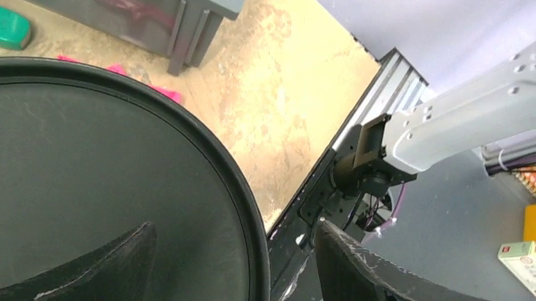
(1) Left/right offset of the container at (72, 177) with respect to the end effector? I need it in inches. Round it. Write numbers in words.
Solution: four inches left
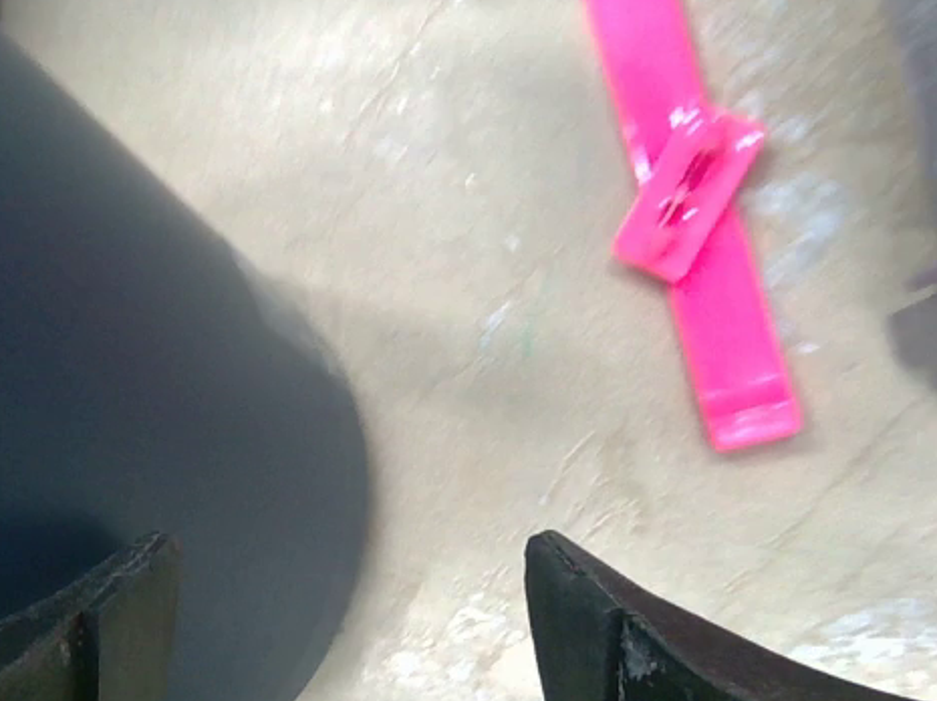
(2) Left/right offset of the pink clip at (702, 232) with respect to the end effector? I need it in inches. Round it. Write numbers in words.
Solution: four inches right
